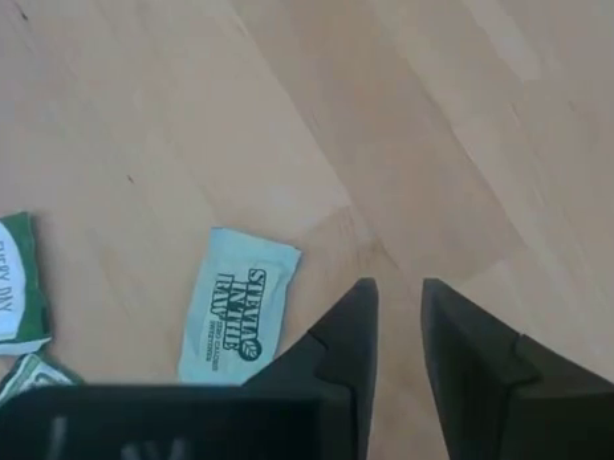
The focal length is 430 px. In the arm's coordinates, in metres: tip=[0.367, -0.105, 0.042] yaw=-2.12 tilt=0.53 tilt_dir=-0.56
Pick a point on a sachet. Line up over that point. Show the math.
Sachet: at (238, 306)
Spot straight below the gripper: (379, 304)
Error right in the picture ≈ -0.052 m
Error up in the picture ≈ -0.001 m
Picture right, in the arm's axes = (cos(yaw), sin(yaw)) = (cos(-2.12), sin(-2.12)) = (-0.522, -0.853)
Picture up, in the arm's axes = (-sin(yaw), cos(yaw)) = (0.853, -0.522)
Move = error right * picture right + error up * picture up = -0.052 * (-0.522, -0.853) + (-0.001) * (0.853, -0.522) = (0.026, 0.045) m
Goal = tip + move = (0.367, -0.105) + (0.026, 0.045) = (0.393, -0.060) m
Length of the move = sqrt(0.026^2 + 0.045^2) = 0.052 m
Already lined up (within 0.02 m)? 0.052 >= 0.02, so no
